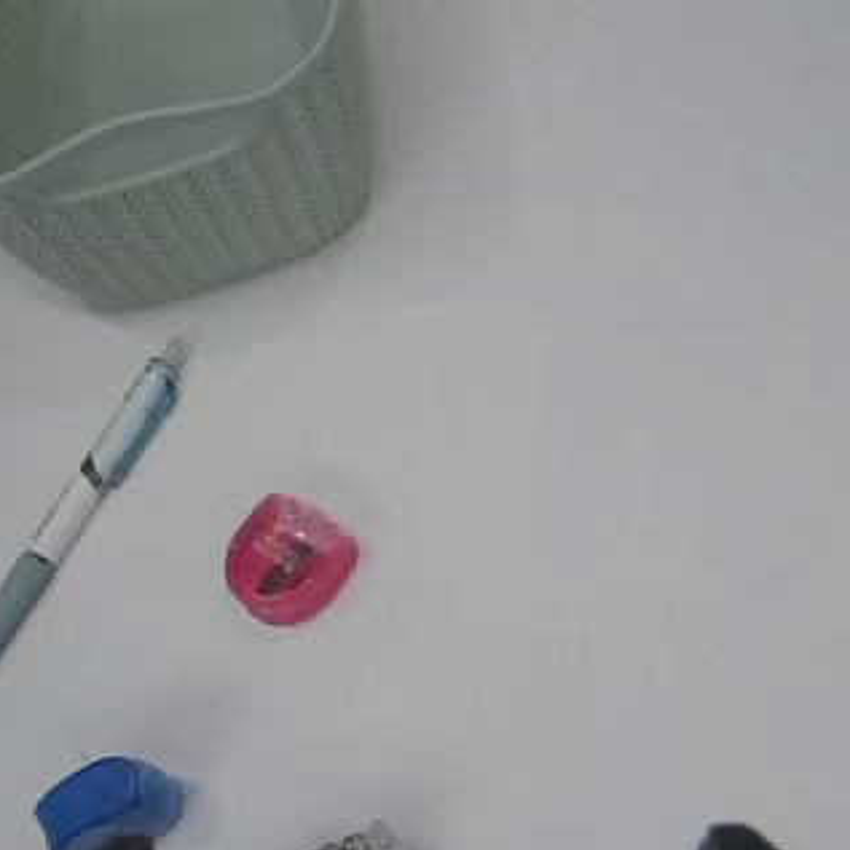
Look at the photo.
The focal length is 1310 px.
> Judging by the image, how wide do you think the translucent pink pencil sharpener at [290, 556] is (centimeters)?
3.8 centimeters
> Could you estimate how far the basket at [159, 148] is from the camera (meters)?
0.411 meters
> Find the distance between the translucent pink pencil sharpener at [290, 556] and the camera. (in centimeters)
42.9 centimeters
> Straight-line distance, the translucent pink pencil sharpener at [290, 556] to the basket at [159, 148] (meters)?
0.133 meters
